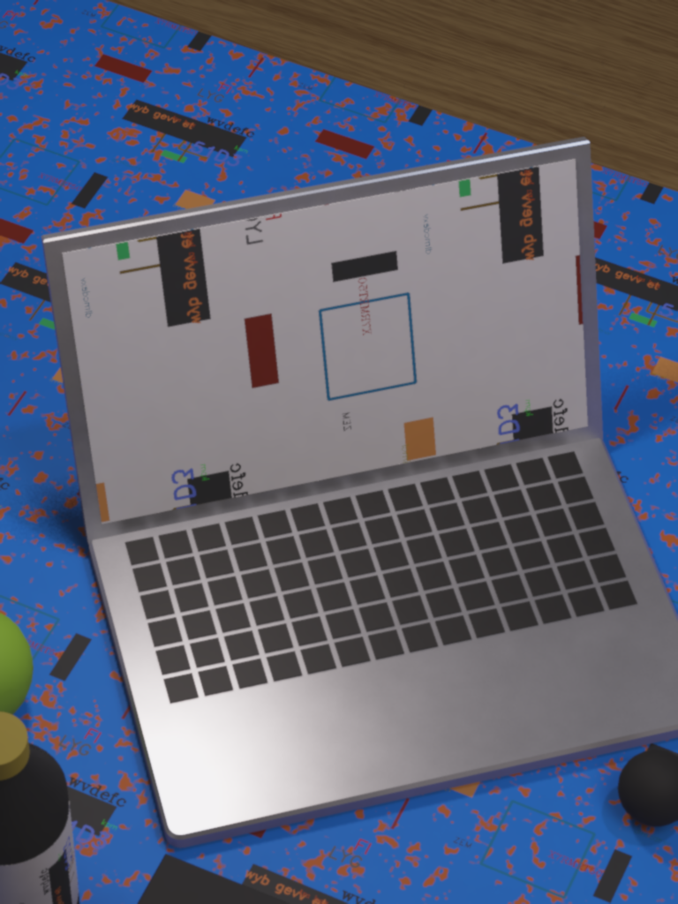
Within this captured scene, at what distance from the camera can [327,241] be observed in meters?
1.519

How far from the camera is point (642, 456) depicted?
162.8 cm

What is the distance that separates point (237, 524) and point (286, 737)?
0.144 meters

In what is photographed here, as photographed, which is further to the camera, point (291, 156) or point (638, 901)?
point (291, 156)

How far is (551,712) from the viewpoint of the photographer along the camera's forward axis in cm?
150.1

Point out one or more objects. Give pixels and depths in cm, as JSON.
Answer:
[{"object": "laptop", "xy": [359, 490], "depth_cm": 159.4}]

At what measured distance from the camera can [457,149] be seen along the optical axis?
1785 millimetres

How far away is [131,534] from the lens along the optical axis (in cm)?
157.1

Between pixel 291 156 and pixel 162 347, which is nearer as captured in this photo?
pixel 162 347

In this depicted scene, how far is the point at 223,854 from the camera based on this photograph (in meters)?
1.456

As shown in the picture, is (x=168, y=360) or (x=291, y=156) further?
(x=291, y=156)

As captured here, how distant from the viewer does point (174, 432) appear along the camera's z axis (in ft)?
5.084

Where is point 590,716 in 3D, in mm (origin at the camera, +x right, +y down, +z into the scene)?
(134, 141, 1500)

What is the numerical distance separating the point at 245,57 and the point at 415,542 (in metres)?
0.419

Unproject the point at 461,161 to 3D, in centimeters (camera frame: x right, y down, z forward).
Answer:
(6.6, -15.7, 152.2)

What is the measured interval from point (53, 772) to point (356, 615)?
9.85 inches

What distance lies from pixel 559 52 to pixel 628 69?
7.1 cm

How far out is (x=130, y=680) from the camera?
1.509 meters
